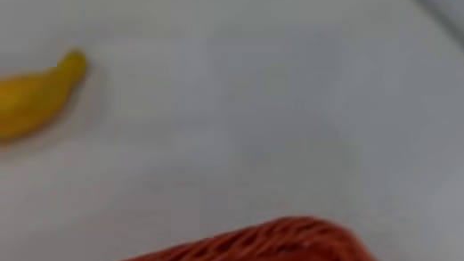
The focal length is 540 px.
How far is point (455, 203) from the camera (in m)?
0.379
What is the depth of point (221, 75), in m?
0.426
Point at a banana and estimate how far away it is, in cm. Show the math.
Pixel: (36, 97)
Endpoints: (32, 73), (51, 119)
Size in the image = √((51 - 32)² + (119 - 73)²) = 50 px
Actual size ≈ 3.5 cm
Depth = focal length × actual size / size in the image = 540 × 3.5 / 50 = 37.8 cm
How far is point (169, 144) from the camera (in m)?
0.400
